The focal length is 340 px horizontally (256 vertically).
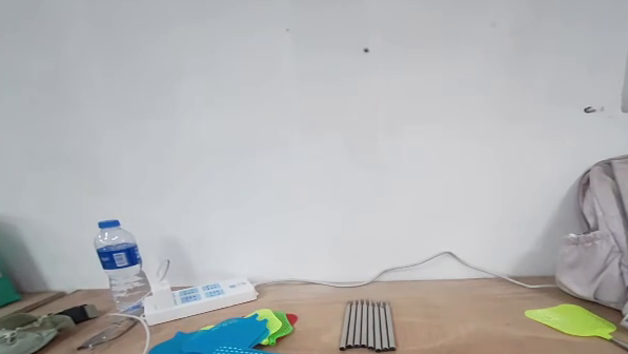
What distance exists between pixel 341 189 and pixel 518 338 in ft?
1.417

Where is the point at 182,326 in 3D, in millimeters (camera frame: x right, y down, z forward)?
(-227, 338, 554)

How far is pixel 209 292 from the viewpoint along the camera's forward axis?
25.71 inches

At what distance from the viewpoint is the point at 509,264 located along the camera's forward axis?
640 mm

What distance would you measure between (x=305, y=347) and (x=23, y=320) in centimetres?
54.9

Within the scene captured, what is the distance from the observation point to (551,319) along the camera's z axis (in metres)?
0.454

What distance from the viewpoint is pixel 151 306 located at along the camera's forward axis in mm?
587

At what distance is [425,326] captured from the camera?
0.468 meters

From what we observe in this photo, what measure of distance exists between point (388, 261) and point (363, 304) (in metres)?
0.138

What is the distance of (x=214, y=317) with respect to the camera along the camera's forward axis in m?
0.565

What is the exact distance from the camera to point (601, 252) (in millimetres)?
493

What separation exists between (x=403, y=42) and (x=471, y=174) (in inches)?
13.11

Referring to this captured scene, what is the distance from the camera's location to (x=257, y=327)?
491 mm

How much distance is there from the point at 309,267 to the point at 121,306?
1.266ft

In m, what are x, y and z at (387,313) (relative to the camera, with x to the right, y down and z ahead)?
(0.126, 0.310, 0.527)

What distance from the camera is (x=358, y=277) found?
67.8 centimetres

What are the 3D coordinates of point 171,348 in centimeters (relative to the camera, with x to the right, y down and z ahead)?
(-21.4, 33.9, 47.6)

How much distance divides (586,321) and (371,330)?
33.8cm
